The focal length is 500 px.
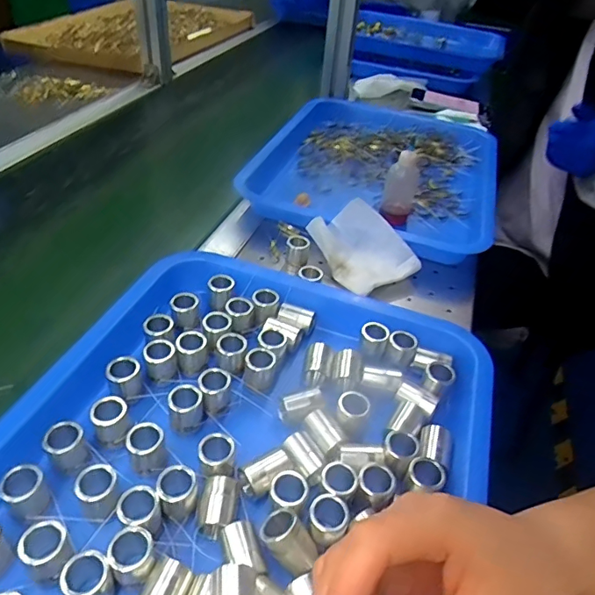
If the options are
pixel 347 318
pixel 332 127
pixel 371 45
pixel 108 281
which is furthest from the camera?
pixel 371 45

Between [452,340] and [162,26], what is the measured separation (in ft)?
2.541

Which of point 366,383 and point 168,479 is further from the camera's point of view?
point 366,383

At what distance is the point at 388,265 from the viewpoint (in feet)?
1.705

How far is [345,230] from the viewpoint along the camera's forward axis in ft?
1.757

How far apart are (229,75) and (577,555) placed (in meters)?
1.081

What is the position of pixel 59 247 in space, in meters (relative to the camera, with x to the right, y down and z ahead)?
(-0.260, -0.054, 0.546)

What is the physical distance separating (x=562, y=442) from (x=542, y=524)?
1.201 meters

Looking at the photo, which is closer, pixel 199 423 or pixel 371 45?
pixel 199 423

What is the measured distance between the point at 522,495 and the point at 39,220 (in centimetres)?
117.9

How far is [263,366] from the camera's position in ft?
1.235

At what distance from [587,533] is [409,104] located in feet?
2.854

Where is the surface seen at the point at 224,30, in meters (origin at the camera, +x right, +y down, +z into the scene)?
(-0.185, -0.674, 1.264)

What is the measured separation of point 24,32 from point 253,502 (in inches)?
43.85

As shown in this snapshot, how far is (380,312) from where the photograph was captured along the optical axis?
0.435 m

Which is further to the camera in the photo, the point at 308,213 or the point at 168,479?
the point at 308,213

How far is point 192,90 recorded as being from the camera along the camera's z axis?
96.7 centimetres

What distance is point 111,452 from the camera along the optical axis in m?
0.332

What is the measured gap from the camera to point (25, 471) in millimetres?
292

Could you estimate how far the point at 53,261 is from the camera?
1.712 feet

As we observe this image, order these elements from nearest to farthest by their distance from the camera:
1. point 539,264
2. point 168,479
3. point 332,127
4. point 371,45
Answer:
1. point 168,479
2. point 332,127
3. point 539,264
4. point 371,45

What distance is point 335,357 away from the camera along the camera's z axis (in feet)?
1.317

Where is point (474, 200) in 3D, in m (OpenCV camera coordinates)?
(0.230, -0.126, 0.651)
